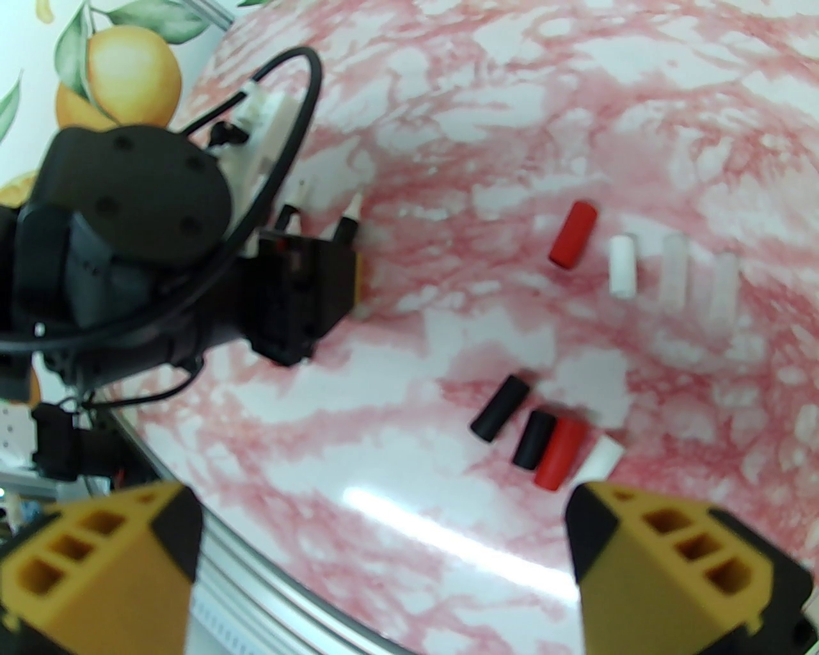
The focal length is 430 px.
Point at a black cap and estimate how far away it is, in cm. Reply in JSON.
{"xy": [500, 408], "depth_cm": 21.4}
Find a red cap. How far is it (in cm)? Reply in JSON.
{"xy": [560, 452], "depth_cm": 18.9}
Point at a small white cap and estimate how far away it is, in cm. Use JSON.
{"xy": [622, 265], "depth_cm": 19.6}
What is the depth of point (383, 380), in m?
0.271
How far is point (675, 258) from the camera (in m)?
0.183
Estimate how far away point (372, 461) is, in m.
0.259
